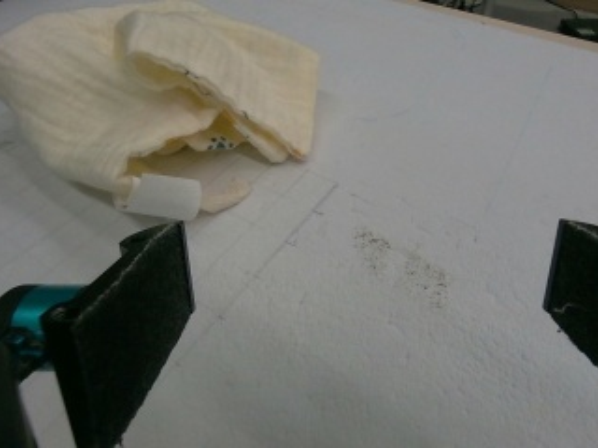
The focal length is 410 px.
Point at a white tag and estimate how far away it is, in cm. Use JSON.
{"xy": [163, 196], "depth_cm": 18.3}
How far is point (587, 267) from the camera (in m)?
0.086
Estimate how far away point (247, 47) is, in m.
0.228
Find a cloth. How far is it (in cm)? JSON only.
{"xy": [128, 81], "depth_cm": 20.1}
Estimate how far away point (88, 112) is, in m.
0.200
